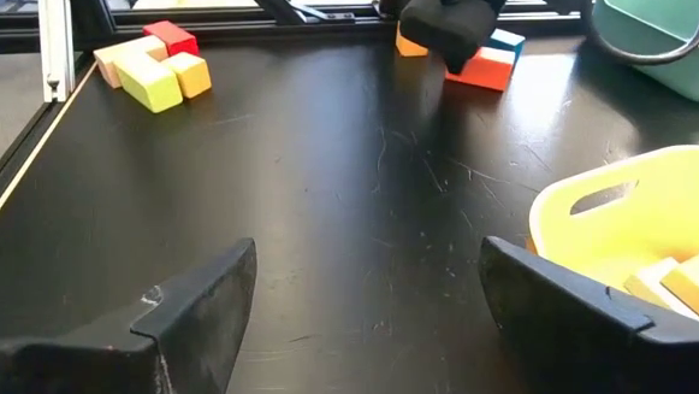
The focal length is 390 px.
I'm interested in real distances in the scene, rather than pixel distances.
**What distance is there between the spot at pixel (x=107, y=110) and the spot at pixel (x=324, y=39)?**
25.5cm

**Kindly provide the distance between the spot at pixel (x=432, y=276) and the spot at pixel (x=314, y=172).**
12.0cm

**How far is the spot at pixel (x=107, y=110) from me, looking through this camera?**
35.7cm

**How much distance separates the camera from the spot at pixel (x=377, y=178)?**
30.3cm

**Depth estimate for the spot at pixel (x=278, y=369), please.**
19.7cm

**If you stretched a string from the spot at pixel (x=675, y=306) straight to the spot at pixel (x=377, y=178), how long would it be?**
19.1cm

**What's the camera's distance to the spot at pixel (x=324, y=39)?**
47.9cm

